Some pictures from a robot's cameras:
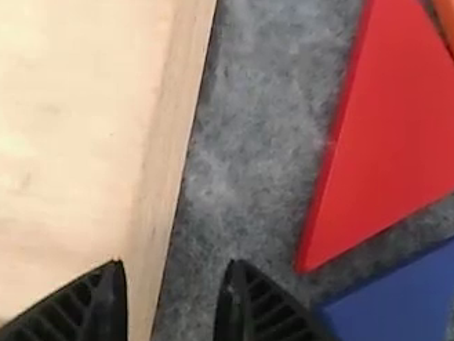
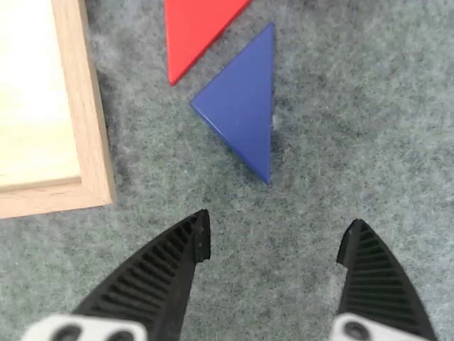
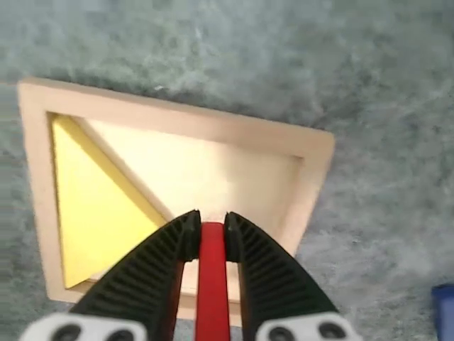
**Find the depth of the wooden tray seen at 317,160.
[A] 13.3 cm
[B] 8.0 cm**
[A]

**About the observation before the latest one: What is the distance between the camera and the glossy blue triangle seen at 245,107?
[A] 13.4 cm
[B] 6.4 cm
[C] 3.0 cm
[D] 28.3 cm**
[A]

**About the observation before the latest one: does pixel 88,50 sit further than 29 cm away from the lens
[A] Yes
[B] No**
[B]

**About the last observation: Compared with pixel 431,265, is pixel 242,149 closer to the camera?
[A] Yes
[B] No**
[A]

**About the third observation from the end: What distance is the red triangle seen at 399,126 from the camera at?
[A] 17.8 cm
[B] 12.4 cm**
[A]

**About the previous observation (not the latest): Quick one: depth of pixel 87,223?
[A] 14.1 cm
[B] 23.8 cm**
[A]

